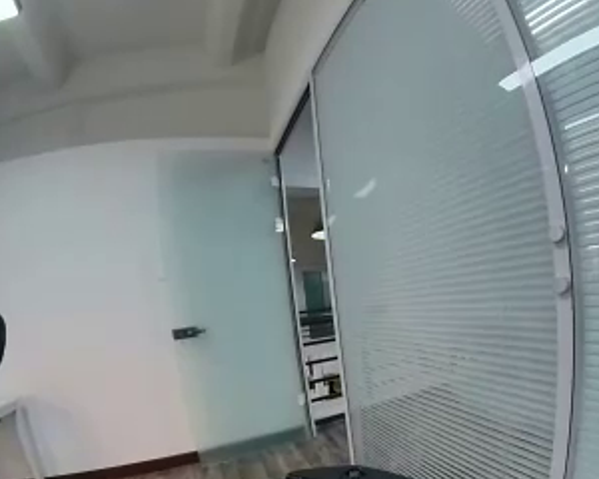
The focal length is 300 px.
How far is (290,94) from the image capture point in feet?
6.605

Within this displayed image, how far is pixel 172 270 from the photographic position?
215.3 centimetres

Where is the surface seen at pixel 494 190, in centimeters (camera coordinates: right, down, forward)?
(42.3, -13.3, 60.9)

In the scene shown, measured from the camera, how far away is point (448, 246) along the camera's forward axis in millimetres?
743

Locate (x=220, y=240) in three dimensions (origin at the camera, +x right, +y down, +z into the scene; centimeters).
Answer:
(-57.7, -0.4, 229.0)

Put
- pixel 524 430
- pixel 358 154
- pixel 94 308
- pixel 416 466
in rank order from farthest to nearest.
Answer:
pixel 94 308 → pixel 358 154 → pixel 416 466 → pixel 524 430

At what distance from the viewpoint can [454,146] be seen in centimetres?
73.0

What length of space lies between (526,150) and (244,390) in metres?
2.187

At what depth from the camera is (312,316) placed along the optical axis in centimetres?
255.0

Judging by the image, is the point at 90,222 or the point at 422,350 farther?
the point at 90,222

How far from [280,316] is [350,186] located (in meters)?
1.327

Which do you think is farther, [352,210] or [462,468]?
[352,210]

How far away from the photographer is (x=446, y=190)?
2.478 feet

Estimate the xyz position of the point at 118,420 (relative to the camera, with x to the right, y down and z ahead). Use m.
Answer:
(-1.366, 1.171, 1.811)

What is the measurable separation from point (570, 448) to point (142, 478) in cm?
253.4

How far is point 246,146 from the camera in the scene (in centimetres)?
254.1

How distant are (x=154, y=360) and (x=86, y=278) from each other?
2.457ft

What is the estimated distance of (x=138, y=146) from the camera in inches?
91.32

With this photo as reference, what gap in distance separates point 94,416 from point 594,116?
2.824 metres

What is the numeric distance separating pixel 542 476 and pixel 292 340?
1993mm

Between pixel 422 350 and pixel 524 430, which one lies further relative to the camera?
pixel 422 350

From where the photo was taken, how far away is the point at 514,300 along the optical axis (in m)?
0.537

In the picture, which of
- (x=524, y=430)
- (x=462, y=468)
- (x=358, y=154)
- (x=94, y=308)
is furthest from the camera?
(x=94, y=308)
